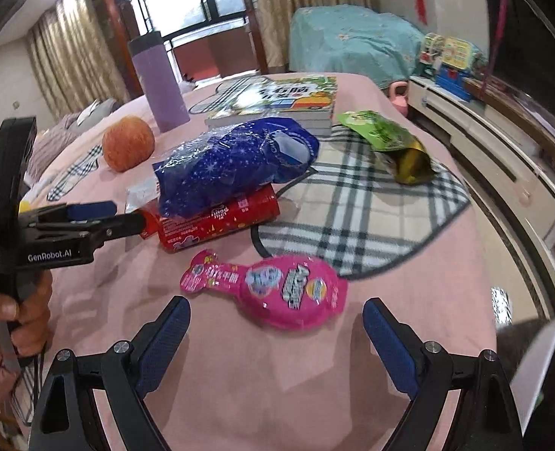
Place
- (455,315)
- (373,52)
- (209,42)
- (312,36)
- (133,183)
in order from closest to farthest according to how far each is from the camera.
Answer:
(455,315), (133,183), (373,52), (312,36), (209,42)

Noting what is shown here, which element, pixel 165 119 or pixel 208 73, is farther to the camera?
pixel 208 73

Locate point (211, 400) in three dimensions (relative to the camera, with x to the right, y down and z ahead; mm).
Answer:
(-35, 94, 95)

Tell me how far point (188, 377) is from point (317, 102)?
0.303 m

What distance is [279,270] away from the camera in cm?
12.9

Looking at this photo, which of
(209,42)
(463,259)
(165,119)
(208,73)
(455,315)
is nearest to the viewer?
(455,315)

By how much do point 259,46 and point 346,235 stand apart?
96.04 inches

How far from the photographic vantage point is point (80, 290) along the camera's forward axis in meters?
0.159

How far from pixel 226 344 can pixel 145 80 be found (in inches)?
16.23

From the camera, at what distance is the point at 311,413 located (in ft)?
0.278

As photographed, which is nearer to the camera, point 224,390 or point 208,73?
point 224,390

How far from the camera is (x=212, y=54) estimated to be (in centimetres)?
271.3

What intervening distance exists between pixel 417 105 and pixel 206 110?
131.9 cm

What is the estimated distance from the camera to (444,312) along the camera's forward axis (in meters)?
0.102

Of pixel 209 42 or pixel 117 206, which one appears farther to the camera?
pixel 209 42

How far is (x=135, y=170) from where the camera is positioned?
11.42 inches

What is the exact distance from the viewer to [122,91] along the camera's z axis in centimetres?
167.8

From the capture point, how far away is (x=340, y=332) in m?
0.112

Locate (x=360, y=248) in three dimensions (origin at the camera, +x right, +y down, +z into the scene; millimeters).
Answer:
(54, 15, 145)

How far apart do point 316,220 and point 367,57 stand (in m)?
1.433

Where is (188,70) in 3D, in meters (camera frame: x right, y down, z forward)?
(-1.365, -2.435, 2.847)

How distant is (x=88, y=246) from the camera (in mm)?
115

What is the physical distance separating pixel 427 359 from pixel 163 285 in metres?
0.165
